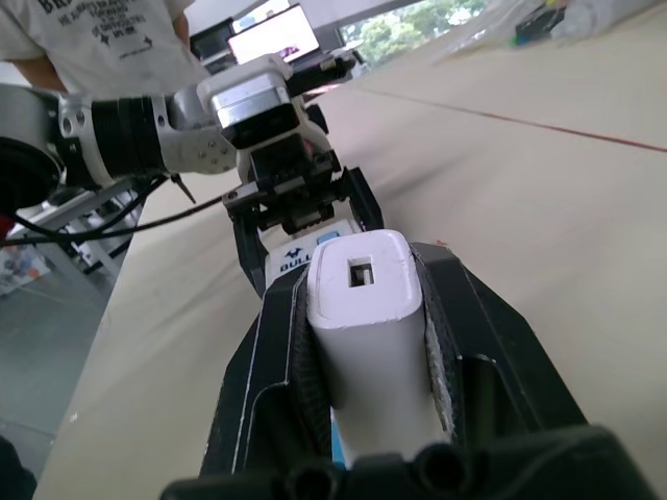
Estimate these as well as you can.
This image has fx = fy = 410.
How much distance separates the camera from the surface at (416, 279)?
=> 3.1 inches
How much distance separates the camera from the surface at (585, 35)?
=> 17.2 inches
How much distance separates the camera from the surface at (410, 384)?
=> 3.1 inches
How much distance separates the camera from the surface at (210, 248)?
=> 14.4 inches
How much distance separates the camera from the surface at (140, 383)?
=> 9.6 inches
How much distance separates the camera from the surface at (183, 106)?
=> 11.2 inches
